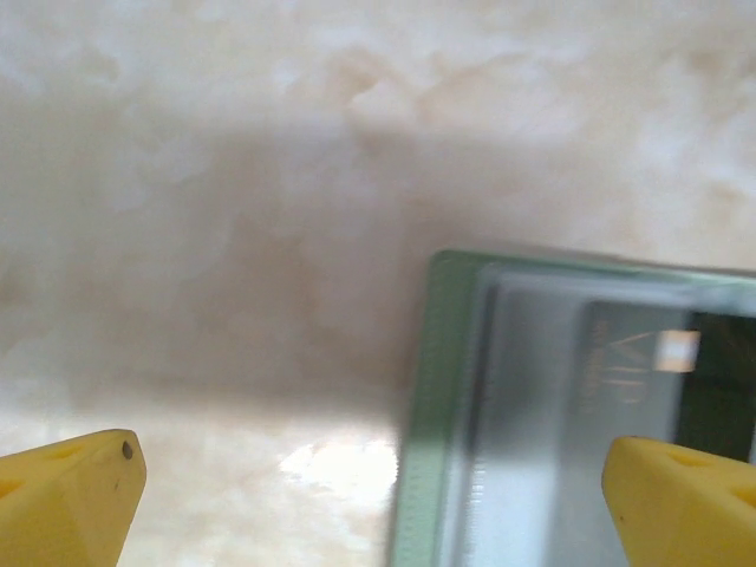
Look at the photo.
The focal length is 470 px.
Query: Which way is the card holder near x=532, y=390 from the gripper, left or right? Tell me briefly.
Result: To center on the card holder near x=532, y=390, the arm must translate right.
Query: After going 5.4 centimeters forward, am I still short of the card holder near x=532, y=390? Yes or no?
Result: No.
